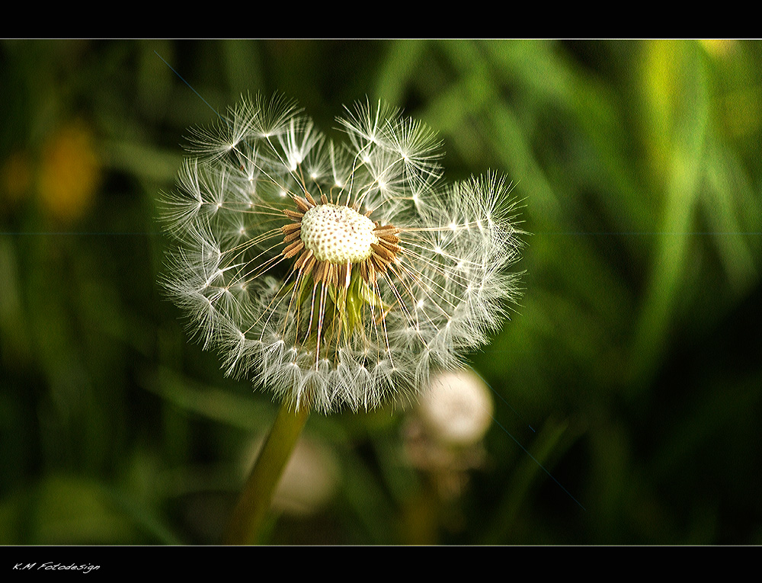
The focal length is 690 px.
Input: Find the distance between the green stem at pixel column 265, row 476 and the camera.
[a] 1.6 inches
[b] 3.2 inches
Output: b
